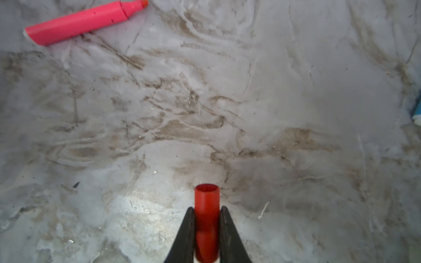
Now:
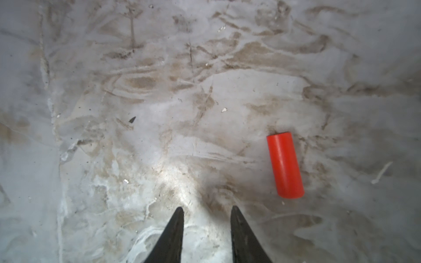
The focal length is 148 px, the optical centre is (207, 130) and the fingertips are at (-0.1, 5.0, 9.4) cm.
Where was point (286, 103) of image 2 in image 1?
[200, 164]
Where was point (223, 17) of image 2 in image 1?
[151, 100]
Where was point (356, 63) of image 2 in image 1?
[242, 135]
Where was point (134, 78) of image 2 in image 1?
[78, 148]
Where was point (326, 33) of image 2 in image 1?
[223, 114]
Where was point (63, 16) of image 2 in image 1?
[6, 93]
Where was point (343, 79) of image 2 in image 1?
[236, 146]
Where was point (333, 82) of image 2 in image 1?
[230, 148]
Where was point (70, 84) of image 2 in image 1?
[13, 155]
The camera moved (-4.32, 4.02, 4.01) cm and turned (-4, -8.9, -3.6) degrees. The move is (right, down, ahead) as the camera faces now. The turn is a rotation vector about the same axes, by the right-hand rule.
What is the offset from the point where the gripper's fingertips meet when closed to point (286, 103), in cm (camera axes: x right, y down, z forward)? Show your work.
Match in image 1: (200, 164)
Lens distortion: small
Without the rotation = (200, 164) rotated by (4, 8.9, 3.6) degrees = (221, 154)
Parallax in x = 221 - 286 = -65 px
Pixels from centre = 221 - 207 = 14 px
Depth = (focal length * move right - pixels from centre * move ahead) / parallax = (148 * (-4.32) - 14 * 4.01) / (-65) = (-639.36 - 56.14) / (-65) = -695.5 / (-65) = 10.7 cm
Right of the camera: about 5.8 cm
Down from the camera: about -1.8 cm
Offset = (right, down, depth) - fingertips = (5.8, -1.8, 10.7) - (-0.1, 5.0, 9.4) = (5.9, -6.8, 1.3) cm
Between the fingers? no
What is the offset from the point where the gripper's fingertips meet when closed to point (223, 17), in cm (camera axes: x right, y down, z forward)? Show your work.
Match in image 1: (151, 100)
Lens distortion: small
Without the rotation = (151, 100) rotated by (4, 8.9, 3.6) degrees = (178, 88)
Parallax in y = 88 - 17 = 71 px
Pixels from centre = 88 - 130 = -42 px
Depth = (focal length * move down - pixels from centre * move ahead) / parallax = (148 * 4.02 - (-42) * 4.01) / 71 = (594.96 - (-168.42)) / 71 = 763.38 / 71 = 10.8 cm
Right of the camera: about 1.2 cm
Down from the camera: about -7.7 cm
Offset = (right, down, depth) - fingertips = (1.2, -7.7, 10.8) - (-0.1, 5.0, 9.4) = (1.3, -12.7, 1.4) cm
Between the fingers? no
